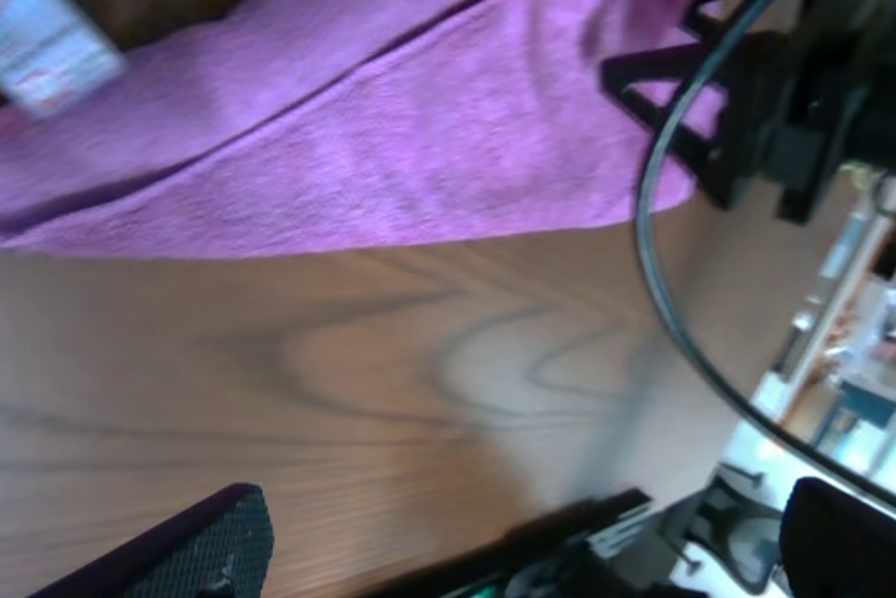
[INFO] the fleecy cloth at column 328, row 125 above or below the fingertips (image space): above
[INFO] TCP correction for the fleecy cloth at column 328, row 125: left 0.063 m, up 0.044 m
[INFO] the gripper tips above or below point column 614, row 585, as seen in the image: above
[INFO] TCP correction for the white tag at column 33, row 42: left 0.099 m, up 0.071 m
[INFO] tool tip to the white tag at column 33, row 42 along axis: 0.056 m
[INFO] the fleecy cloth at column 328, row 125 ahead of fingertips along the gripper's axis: 0.127 m
